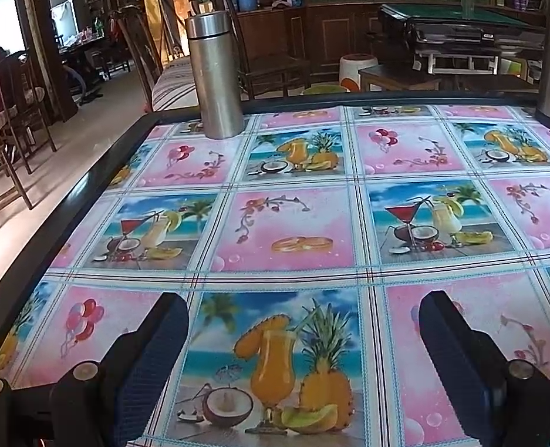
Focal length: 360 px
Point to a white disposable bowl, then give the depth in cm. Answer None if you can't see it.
None
